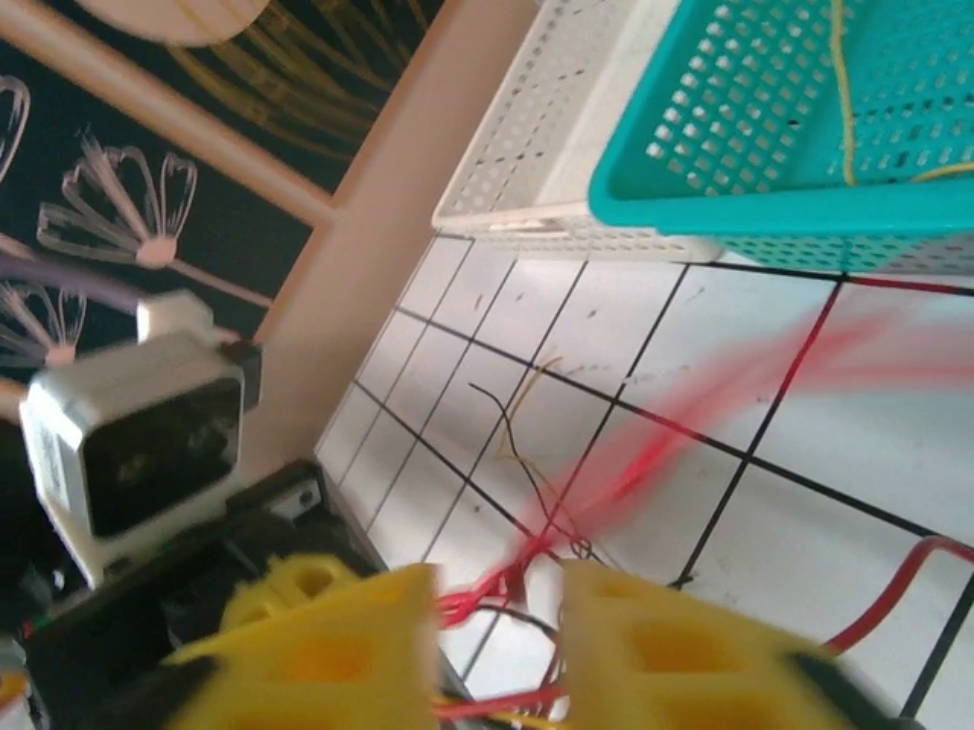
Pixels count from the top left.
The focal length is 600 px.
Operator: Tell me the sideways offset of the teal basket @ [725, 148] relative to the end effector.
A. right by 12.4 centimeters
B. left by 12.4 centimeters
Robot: A
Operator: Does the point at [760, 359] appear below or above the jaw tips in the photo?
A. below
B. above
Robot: B
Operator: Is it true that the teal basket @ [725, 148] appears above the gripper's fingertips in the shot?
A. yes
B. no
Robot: A
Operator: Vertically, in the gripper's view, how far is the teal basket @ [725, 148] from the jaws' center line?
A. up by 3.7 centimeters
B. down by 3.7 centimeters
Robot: A
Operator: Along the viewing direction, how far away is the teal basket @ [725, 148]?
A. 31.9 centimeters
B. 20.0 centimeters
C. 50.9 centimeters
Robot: A
